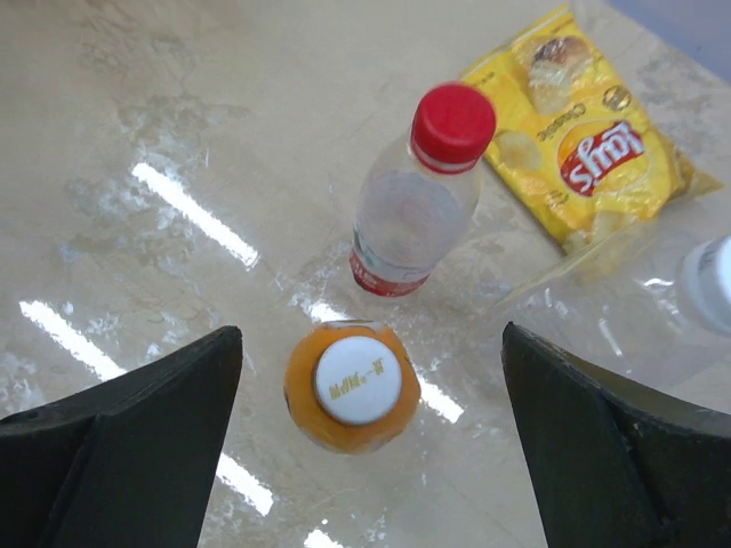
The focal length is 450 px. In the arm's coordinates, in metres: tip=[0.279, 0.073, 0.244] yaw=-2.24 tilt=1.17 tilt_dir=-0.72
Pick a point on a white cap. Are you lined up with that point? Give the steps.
White cap: at (358, 381)
Where the gripper would land, going straight down: (362, 348)
Offset right in the image ~ -0.001 m
Offset up in the image ~ -0.013 m
Image right, in the arm's axes = (cos(yaw), sin(yaw)) = (cos(-2.24), sin(-2.24)) = (-0.620, -0.784)
Image up, in the arm's axes = (-sin(yaw), cos(yaw)) = (0.784, -0.620)
Move = offset right * image right + offset up * image up = -0.001 * (-0.620, -0.784) + (-0.013) * (0.784, -0.620) = (-0.010, 0.009) m
Goal = tip + move = (0.279, 0.073) + (-0.010, 0.009) = (0.269, 0.082) m
Length of the move = sqrt((-0.010)**2 + 0.009**2) = 0.013 m
Lined up (within 0.02 m)? 0.013 < 0.02, so yes
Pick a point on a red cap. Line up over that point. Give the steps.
Red cap: at (454, 123)
Where the gripper would land, going straight down: (362, 348)
Offset right in the image ~ 0.031 m
Offset up in the image ~ 0.080 m
Image right, in the arm's axes = (cos(yaw), sin(yaw)) = (cos(-2.24), sin(-2.24)) = (-0.620, -0.784)
Image up, in the arm's axes = (-sin(yaw), cos(yaw)) = (0.784, -0.620)
Move = offset right * image right + offset up * image up = 0.031 * (-0.620, -0.784) + 0.080 * (0.784, -0.620) = (0.043, -0.074) m
Goal = tip + move = (0.279, 0.073) + (0.043, -0.074) = (0.322, -0.001) m
Length of the move = sqrt(0.043**2 + (-0.074)**2) = 0.086 m
Lined up already (within 0.02 m)? 0.086 >= 0.02, so no
